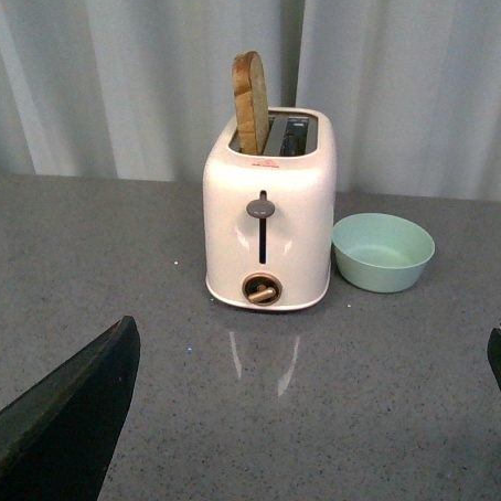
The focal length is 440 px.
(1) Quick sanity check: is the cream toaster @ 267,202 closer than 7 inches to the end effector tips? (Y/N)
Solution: N
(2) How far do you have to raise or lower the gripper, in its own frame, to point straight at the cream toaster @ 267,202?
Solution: down 3.4 inches
